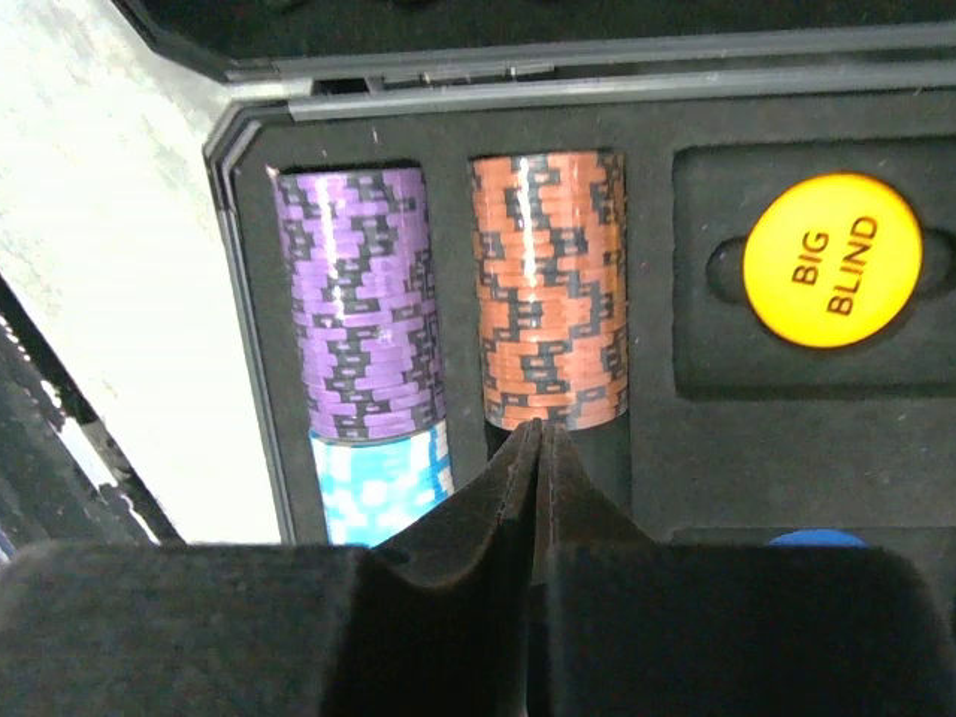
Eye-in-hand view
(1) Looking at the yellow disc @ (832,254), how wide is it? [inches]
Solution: 1.9 in
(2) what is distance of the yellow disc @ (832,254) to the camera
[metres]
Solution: 0.180 m
